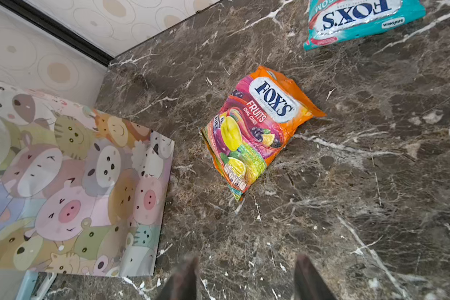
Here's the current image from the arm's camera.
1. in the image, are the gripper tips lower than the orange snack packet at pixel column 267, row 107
yes
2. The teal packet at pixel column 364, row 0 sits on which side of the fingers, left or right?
right
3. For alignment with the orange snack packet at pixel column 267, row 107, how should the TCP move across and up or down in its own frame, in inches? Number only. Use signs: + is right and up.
[1.4, -1.4]
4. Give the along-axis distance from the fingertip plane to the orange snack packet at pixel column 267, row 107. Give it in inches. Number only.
9.7
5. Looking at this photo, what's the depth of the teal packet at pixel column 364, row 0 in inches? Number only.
11.6
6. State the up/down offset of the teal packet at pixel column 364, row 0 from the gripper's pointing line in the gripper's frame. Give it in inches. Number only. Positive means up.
3.4
